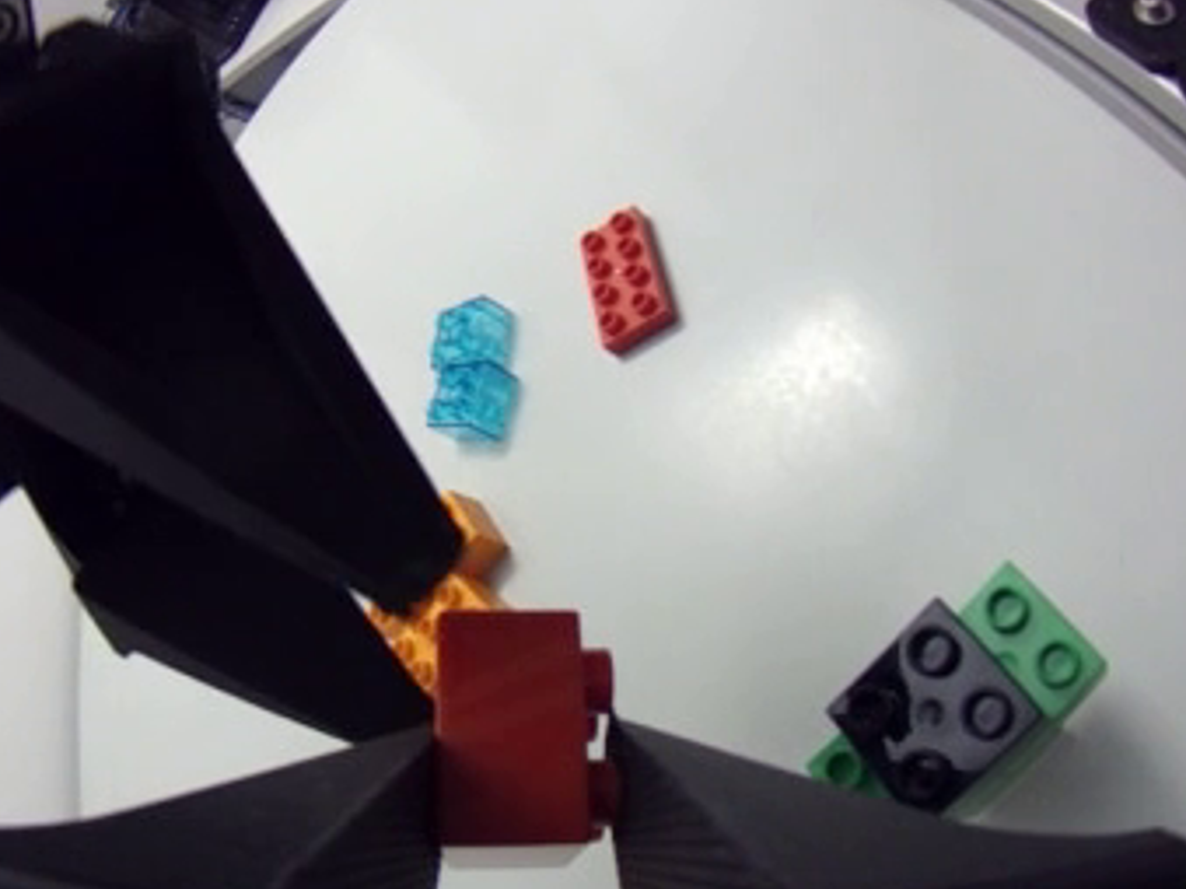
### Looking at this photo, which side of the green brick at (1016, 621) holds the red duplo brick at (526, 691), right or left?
left

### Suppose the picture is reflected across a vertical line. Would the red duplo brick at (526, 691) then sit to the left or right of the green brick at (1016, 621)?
right

